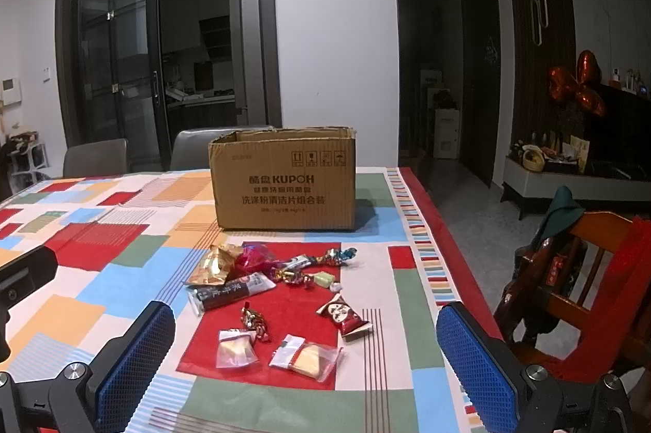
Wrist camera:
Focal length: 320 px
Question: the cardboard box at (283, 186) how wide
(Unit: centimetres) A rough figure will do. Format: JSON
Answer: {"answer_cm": 23}

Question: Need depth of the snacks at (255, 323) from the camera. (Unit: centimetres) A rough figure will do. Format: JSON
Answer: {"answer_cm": 32}

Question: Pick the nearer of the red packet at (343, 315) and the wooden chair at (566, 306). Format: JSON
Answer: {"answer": "red packet"}

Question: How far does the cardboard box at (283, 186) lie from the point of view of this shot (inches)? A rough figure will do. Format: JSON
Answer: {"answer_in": 20}

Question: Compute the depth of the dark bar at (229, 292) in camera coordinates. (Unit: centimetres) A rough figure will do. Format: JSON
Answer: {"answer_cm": 37}

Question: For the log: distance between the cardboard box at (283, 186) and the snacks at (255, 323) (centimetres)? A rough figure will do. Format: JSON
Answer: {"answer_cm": 24}

